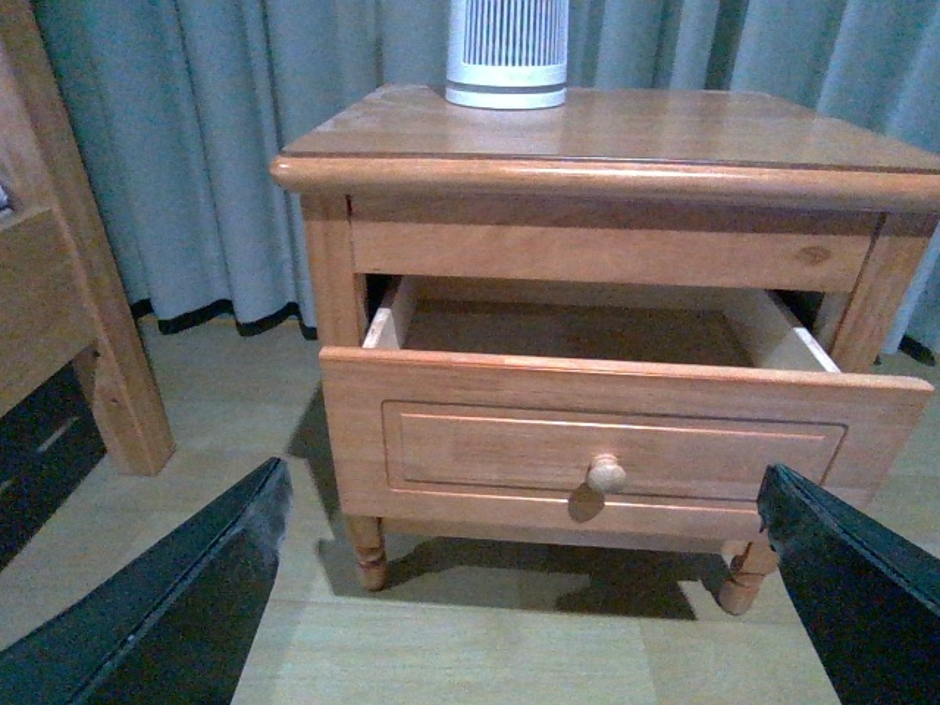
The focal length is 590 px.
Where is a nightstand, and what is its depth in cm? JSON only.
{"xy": [582, 366], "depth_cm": 36.3}
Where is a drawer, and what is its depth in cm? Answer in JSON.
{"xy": [478, 403], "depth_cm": 38.1}
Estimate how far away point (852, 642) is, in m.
0.080
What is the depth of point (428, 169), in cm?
40.0
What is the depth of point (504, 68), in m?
0.570
